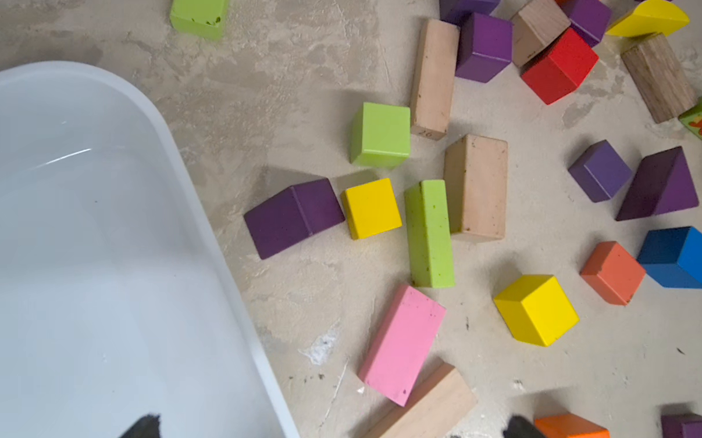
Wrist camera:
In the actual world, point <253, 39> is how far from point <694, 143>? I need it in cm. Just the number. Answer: 34.3
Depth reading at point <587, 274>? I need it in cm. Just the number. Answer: 27.5
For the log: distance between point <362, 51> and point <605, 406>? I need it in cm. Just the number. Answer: 27.8
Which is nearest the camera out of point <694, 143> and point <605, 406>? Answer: point <605, 406>
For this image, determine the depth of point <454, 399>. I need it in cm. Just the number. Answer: 23.5
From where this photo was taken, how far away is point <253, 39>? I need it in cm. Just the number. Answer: 24.6
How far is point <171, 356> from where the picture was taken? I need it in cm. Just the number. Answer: 21.4
